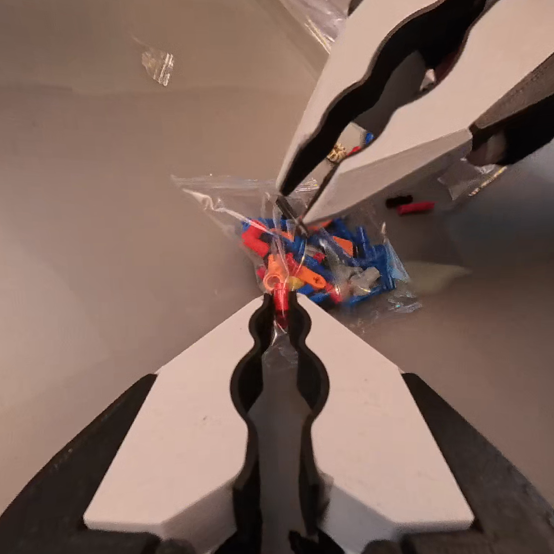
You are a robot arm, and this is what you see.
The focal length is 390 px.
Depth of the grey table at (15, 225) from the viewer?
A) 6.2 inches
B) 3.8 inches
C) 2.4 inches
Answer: A
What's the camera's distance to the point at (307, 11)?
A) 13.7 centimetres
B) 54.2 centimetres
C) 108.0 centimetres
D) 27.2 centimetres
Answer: D
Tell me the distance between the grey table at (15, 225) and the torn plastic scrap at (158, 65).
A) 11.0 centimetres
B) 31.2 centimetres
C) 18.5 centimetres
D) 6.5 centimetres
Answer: A
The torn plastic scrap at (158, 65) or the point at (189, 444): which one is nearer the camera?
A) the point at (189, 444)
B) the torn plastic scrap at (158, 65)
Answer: A
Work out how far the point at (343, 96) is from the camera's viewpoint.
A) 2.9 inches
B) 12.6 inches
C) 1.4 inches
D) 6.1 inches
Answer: D
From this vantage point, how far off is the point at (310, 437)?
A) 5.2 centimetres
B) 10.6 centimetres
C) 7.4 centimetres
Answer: C
